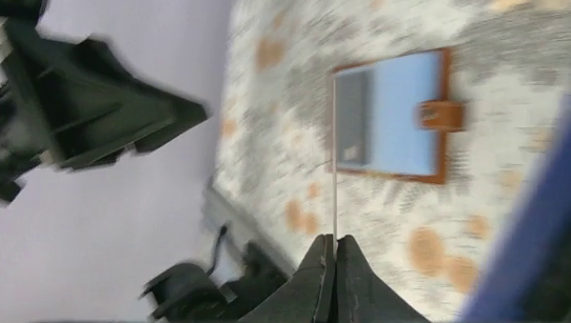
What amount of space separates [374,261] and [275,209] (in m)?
0.200

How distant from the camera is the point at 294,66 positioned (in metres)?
0.539

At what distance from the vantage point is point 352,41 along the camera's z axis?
0.439 meters

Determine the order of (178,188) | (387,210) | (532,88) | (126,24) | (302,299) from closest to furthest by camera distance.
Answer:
1. (302,299)
2. (532,88)
3. (387,210)
4. (126,24)
5. (178,188)

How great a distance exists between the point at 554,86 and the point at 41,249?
0.725 m

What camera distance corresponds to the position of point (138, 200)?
771 millimetres

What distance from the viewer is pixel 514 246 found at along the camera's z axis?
22.2 centimetres

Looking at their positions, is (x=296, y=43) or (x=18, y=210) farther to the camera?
(x=18, y=210)

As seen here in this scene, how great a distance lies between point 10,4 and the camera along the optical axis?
1.165 feet

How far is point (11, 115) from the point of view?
0.347m

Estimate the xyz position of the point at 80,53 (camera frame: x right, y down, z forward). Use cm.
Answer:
(-15.5, -8.2, 37.3)

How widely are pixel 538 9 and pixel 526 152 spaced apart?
0.089 m

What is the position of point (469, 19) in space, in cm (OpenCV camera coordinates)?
(13.2, -10.2, 31.8)

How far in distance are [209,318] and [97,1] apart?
440 mm

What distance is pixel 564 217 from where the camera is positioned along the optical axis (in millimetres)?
225

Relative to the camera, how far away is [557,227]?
8.99 inches

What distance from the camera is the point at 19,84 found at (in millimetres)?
318

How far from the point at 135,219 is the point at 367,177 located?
1.602ft

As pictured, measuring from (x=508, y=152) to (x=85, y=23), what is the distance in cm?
57.2

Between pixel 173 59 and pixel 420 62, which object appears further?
pixel 173 59

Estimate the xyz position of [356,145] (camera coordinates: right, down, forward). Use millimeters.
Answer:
(66, -14, 419)

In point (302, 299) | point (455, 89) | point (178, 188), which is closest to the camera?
point (302, 299)

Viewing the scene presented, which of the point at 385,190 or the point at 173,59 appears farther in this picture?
the point at 173,59
